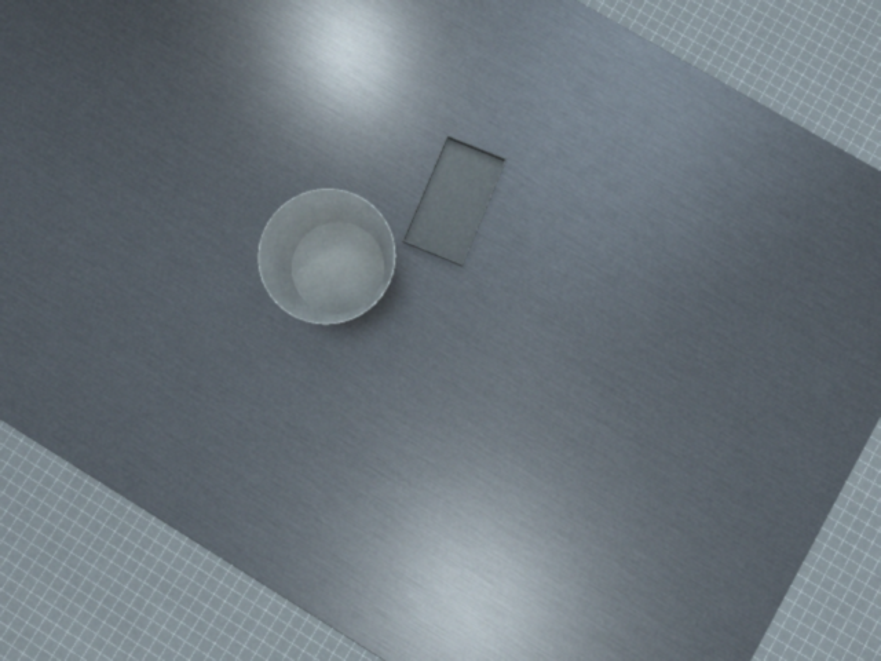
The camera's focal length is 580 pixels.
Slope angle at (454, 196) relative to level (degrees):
0°
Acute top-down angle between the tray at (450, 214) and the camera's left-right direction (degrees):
68°
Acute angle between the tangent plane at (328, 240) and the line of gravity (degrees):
90°
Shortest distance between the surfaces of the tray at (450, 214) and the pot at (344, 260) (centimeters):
2.6 cm
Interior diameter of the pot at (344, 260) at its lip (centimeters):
15.5 cm
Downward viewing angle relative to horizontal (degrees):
85°
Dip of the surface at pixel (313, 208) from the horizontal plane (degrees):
76°
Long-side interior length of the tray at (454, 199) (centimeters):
14.7 cm
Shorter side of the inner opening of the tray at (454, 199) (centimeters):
8.0 cm
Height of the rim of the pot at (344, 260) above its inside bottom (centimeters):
7.2 cm
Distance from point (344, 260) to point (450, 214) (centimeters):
14.8 cm
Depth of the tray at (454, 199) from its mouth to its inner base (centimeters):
0.9 cm
